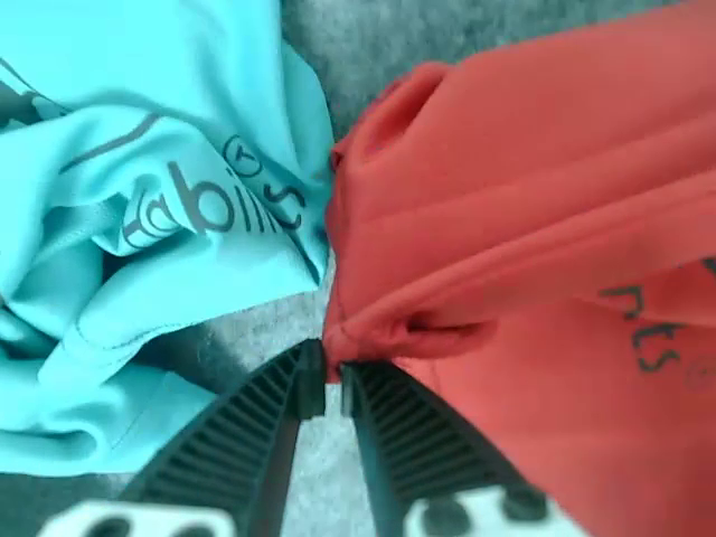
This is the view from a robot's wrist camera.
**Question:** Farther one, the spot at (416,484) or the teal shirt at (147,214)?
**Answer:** The teal shirt at (147,214)

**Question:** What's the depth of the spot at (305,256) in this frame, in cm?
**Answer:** 13.8 cm

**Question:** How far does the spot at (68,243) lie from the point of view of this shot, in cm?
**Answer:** 12.7 cm

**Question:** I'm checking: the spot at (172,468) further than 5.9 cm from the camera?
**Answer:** Yes

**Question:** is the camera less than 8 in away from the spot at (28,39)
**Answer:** Yes

